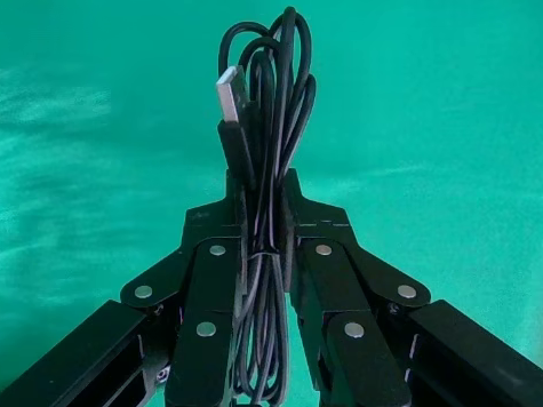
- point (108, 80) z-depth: 23.0 cm
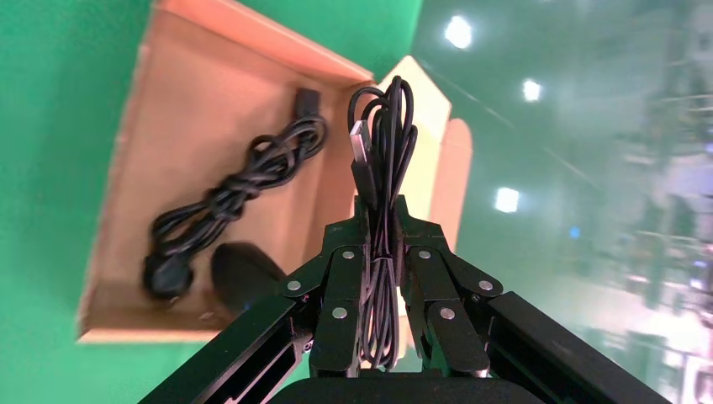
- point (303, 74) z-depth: 34.2 cm
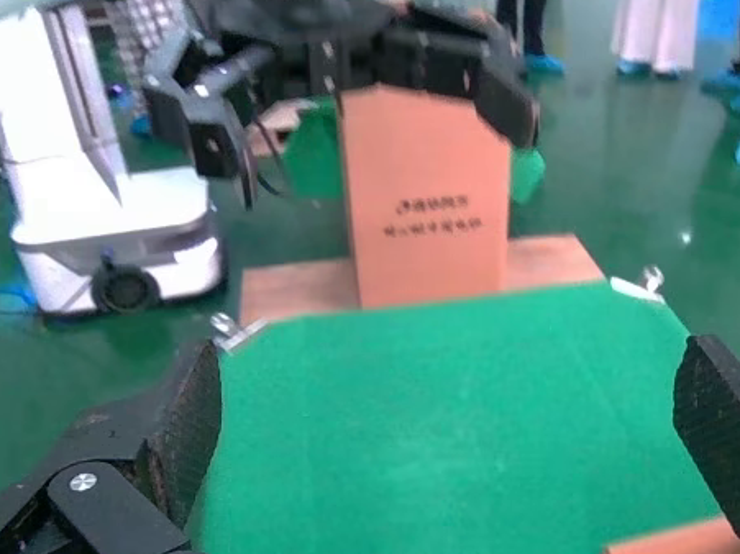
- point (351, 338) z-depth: 92.8 cm
